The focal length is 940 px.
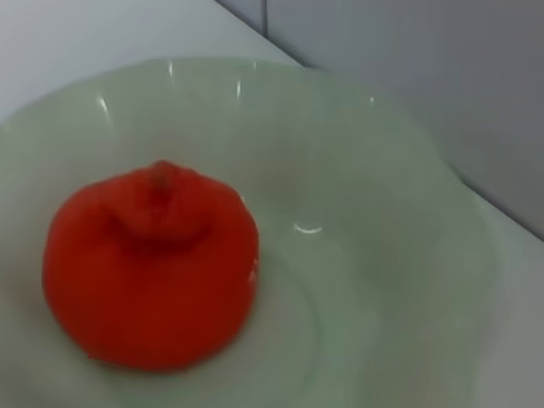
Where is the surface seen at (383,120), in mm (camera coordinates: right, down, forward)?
(47, -35, 392)

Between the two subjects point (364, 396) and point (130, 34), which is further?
point (130, 34)

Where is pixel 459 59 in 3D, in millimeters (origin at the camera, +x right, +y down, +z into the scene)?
(80, -62, 402)

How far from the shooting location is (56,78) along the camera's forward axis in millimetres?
483

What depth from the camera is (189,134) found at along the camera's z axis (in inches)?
16.05

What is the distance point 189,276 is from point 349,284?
0.255 ft

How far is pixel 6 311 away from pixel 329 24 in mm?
208

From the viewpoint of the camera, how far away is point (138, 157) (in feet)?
1.318

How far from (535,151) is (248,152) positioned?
0.123 m

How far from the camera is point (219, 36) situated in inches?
19.88

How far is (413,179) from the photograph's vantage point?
38.3 centimetres

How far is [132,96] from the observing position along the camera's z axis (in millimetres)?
393

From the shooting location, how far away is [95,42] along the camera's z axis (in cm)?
50.1

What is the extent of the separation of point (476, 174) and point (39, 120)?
0.195 metres

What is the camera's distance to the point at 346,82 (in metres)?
0.401

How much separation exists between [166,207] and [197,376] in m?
0.073

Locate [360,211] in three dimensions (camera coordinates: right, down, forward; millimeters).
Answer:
(37, 3, 394)

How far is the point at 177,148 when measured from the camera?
0.408 m

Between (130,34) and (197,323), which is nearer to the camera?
(197,323)

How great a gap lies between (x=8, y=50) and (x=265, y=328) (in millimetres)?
220

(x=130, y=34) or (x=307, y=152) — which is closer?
(x=307, y=152)
